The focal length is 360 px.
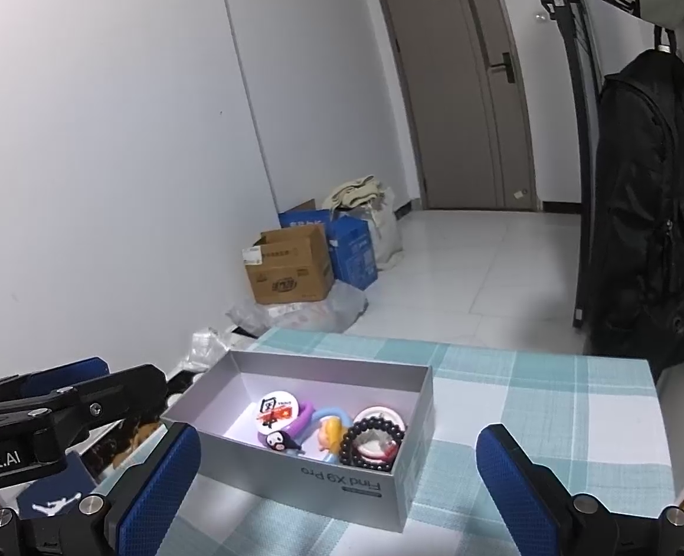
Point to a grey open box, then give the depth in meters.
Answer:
(366,494), 0.170 meters

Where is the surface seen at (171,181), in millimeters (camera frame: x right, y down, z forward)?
(-532, -318, 1033)

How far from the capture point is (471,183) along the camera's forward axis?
236.1cm

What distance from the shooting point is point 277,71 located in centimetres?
139.8

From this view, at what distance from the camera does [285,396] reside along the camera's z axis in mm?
293

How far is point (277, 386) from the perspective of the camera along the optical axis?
30.4cm

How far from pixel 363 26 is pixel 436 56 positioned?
51.9 centimetres

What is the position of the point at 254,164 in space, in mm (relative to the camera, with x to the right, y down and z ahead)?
(-335, -443, 1335)

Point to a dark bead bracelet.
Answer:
(372,441)

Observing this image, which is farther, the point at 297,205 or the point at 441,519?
the point at 297,205

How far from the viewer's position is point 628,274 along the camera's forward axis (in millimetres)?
352

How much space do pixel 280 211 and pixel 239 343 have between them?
612 mm

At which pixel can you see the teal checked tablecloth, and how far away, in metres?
[537, 405], 0.249 metres

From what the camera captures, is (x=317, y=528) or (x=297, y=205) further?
(x=297, y=205)

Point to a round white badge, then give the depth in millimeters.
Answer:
[275,408], 285 millimeters

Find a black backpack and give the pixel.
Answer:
(650, 211)

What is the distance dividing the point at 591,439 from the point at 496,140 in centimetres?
235.5

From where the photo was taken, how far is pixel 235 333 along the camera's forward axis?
44.80 inches

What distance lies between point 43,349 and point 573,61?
5.011 feet

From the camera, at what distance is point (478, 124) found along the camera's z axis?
2.157 metres

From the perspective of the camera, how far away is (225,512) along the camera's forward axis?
8.31 inches

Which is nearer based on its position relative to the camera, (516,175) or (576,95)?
(576,95)
